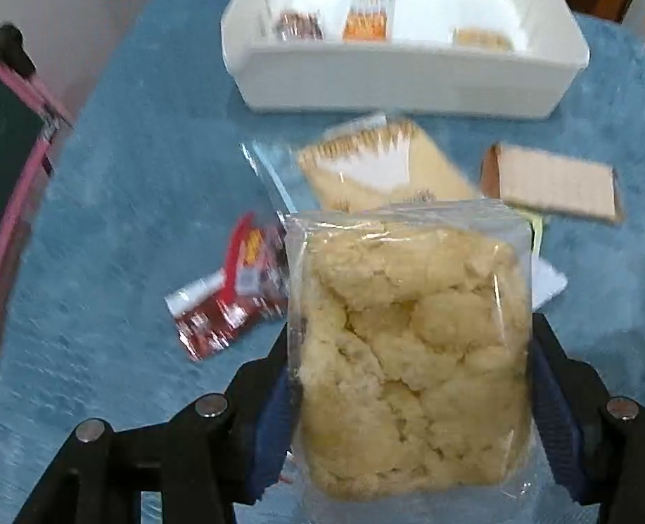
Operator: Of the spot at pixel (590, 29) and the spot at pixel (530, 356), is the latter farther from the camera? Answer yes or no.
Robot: no
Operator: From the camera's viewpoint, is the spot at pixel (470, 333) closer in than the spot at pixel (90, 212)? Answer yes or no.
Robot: yes
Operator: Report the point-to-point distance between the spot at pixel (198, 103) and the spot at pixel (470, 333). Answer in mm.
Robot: roughly 374 mm
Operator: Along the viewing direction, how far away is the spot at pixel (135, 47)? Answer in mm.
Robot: roughly 436 mm
